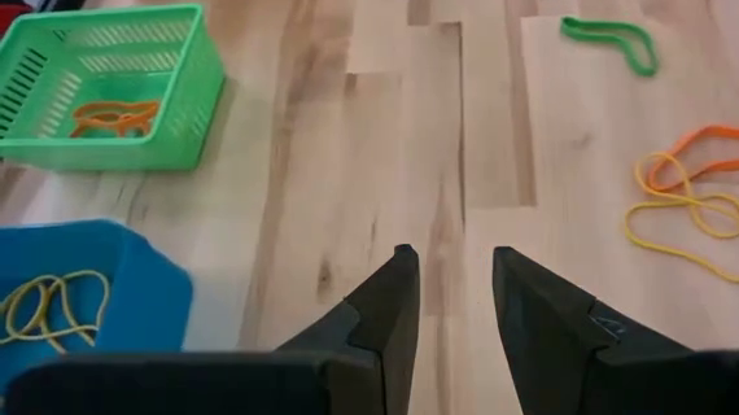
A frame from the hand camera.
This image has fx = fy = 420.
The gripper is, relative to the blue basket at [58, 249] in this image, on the right.
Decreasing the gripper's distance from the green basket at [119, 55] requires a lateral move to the left.
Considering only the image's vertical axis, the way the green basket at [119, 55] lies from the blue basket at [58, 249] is up.
